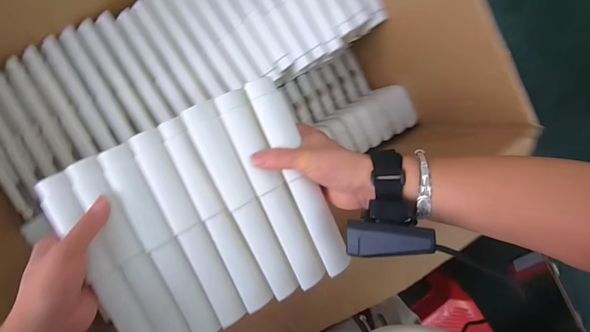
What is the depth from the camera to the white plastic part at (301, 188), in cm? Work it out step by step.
Edge pixels: (258, 78), (343, 269)
Actual size parallel to the image plane: about 20.6 cm
Size in the image = sqrt((343 - 258)^2 + (269 - 78)^2) = 209 px
Focal length: about 310 px
Distance from the camera = focal length * actual size / size in the image = 310 * 20.6 / 209 = 30.6 cm
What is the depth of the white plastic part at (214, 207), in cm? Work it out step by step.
Edge pixels: (168, 120), (262, 307)
Actual size parallel to the image plane: about 20.4 cm
Size in the image = sqrt((262 - 168)^2 + (307 - 120)^2) = 209 px
Distance from the camera = focal length * actual size / size in the image = 310 * 20.4 / 209 = 30.3 cm
